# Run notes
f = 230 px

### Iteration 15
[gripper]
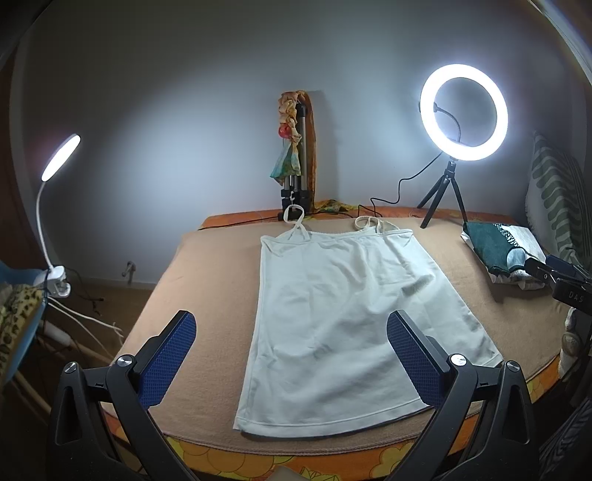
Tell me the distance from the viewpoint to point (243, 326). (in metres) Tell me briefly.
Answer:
0.311 meters from the camera.

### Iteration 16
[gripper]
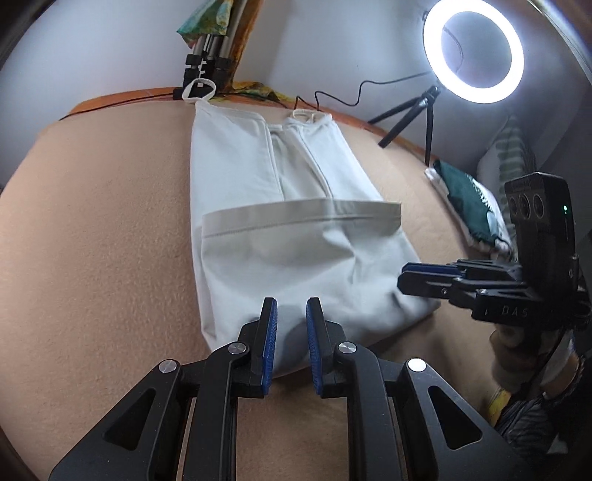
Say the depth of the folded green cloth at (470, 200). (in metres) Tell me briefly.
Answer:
0.300 meters from the camera.
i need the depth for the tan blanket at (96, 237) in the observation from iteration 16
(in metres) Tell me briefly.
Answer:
Around 0.122 meters.

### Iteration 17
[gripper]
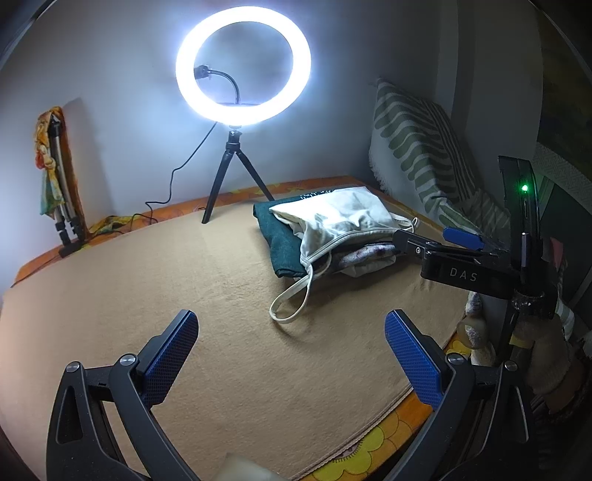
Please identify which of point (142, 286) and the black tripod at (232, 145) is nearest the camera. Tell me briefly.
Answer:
Closer: point (142, 286)
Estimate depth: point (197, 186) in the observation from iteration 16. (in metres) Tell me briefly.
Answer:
Its depth is about 0.172 meters.
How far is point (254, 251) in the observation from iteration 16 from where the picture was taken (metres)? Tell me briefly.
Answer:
It's about 0.145 meters away.
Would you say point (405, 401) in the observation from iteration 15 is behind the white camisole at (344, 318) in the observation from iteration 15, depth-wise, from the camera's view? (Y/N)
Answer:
N
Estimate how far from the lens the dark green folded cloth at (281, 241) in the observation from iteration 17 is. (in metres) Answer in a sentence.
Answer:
The camera is 0.335 meters from the dark green folded cloth at (281, 241) in the observation from iteration 17.
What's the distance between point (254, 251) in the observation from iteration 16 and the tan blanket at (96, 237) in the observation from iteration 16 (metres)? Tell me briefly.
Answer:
About 0.123 meters, straight-line.
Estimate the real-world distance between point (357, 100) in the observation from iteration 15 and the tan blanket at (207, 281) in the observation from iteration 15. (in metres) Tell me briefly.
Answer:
Roughly 0.555 meters in a straight line.
